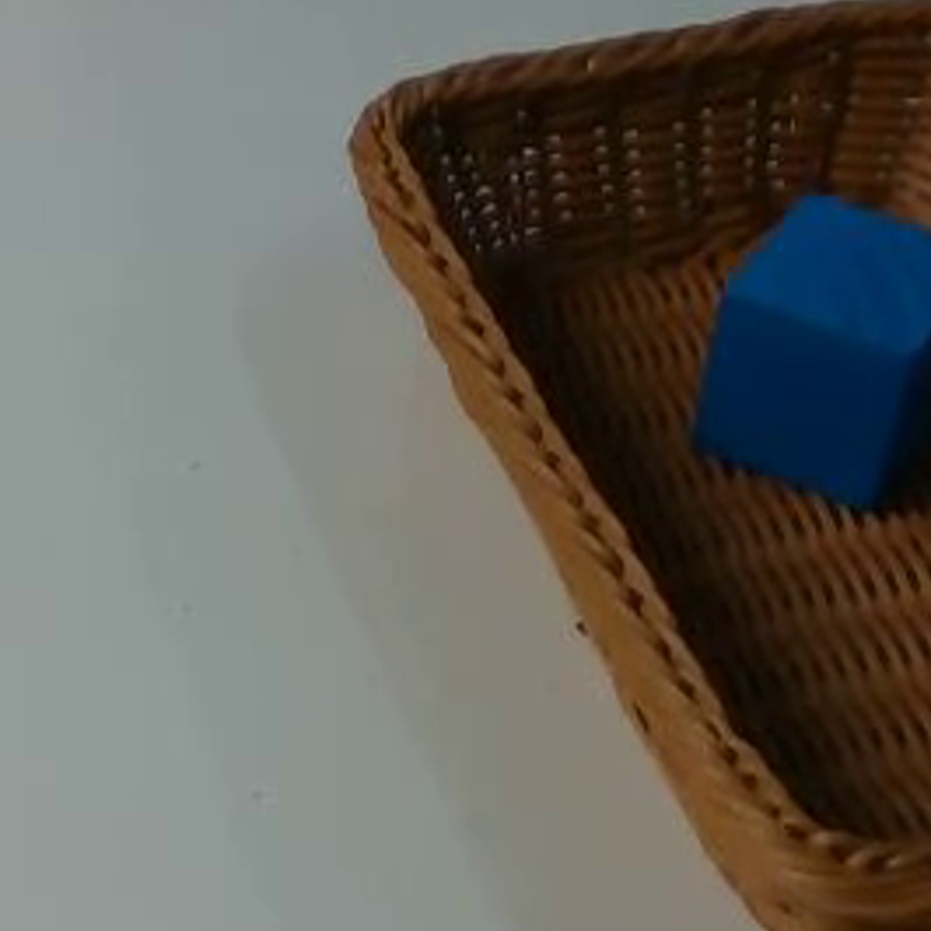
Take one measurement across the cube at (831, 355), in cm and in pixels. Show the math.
Physical size ≈ 7.1 cm
Edges: (790, 482), (879, 213)
Size in pixels = √((879 − 790)² + (482 − 213)²) = 283 px
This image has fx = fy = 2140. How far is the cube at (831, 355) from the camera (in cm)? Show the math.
Depth = focal length × physical size / size in pixels = 2140 × 7.1 / 283 = 53.7 cm
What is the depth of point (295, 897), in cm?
49.5
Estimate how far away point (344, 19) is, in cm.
74.2
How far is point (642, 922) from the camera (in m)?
0.487
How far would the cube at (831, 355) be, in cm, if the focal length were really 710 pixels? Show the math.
Depth = focal length × physical size / size in pixels = 710 × 7.1 / 283 = 17.8 cm
